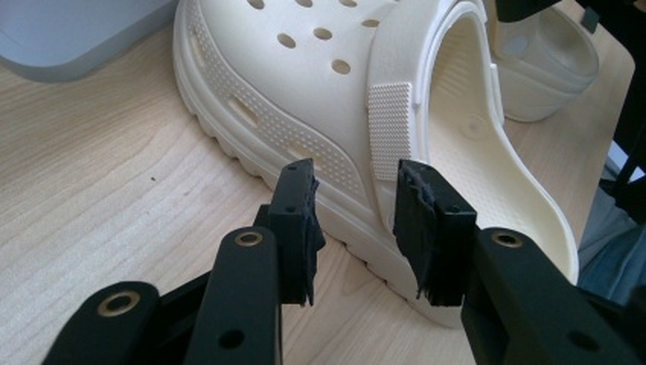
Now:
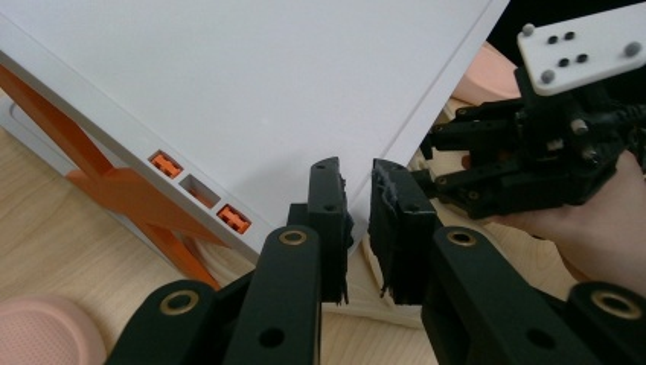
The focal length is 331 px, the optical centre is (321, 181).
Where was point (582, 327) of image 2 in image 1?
on the gripper
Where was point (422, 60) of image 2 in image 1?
out of view
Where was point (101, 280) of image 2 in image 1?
out of view
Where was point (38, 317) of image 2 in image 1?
out of view
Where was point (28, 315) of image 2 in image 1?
out of view
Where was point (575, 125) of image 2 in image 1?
out of view
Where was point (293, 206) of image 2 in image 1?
on the gripper
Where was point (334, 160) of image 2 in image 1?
on the gripper
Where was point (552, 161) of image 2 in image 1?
out of view
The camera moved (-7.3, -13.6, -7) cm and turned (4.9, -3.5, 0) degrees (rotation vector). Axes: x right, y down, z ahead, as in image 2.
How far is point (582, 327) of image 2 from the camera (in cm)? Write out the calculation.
In image 1: it moves with the camera, so can't triangulate
Depth by eye ≈ 5.5 cm
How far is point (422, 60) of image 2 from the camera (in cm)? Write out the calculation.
In image 1: out of view, so can't triangulate
Depth by eye ≈ 15.9 cm
